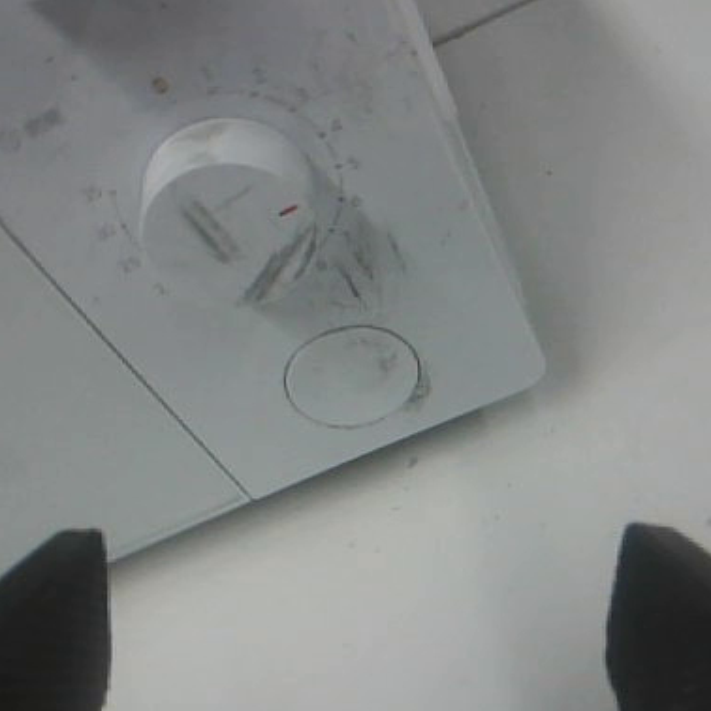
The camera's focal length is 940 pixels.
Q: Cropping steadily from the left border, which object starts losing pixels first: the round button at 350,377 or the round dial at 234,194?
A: the round dial
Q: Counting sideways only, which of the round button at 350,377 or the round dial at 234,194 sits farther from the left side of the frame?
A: the round button
